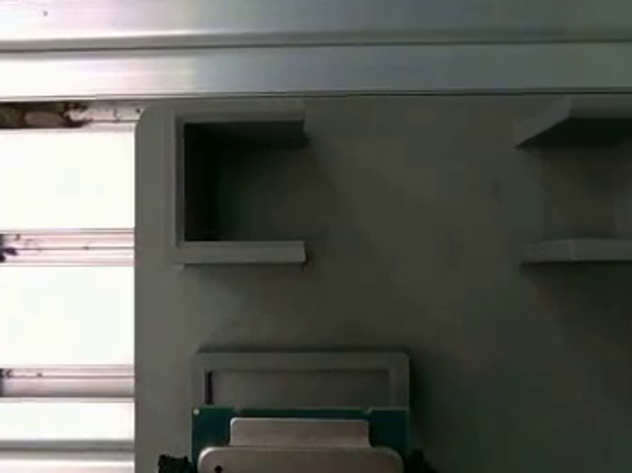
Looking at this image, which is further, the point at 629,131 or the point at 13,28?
the point at 13,28

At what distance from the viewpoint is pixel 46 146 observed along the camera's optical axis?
0.691ft

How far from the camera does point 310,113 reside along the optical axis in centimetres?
20.7

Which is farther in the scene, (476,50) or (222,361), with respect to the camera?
(476,50)

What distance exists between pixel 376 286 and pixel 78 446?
3.91 inches

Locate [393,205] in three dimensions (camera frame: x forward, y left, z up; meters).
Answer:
(0.207, -0.021, 0.009)

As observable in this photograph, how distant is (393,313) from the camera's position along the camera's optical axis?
0.676 feet

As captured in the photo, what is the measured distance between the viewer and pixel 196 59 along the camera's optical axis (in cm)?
21.4

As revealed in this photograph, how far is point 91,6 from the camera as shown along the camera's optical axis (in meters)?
0.214

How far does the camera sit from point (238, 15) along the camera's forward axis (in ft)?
0.707

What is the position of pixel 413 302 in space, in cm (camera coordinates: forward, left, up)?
(20.6, -2.7, -1.8)

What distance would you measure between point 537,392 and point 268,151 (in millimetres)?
100

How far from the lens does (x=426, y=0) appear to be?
0.218 meters

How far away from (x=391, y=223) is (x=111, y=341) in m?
0.088

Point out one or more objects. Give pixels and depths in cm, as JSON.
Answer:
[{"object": "grey fixture tray", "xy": [498, 319], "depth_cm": 20.7}]

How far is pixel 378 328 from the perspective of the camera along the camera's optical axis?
206 mm

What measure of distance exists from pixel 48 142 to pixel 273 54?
0.072m

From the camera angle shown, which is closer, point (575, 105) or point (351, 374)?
point (575, 105)
